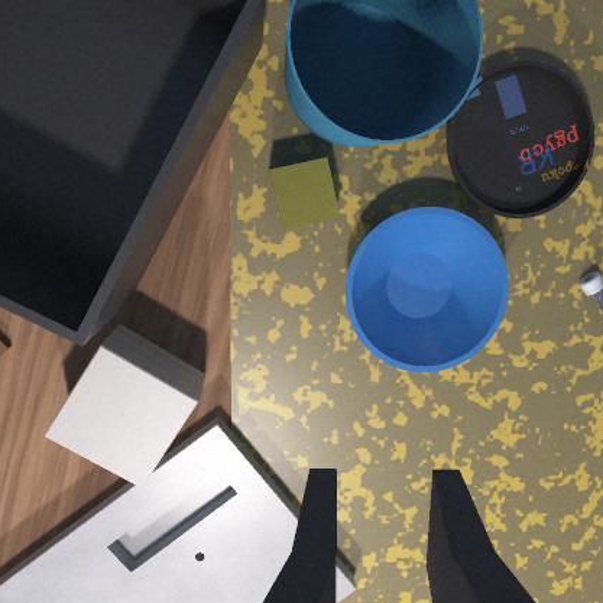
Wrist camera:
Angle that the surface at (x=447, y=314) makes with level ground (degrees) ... 41°
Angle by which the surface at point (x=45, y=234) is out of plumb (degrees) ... 90°
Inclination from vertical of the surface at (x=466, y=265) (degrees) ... 46°
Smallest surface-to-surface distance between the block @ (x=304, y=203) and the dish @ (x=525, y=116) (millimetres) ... 63mm
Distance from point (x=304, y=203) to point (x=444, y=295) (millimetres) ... 95mm
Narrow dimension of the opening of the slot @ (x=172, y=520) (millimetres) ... 20mm
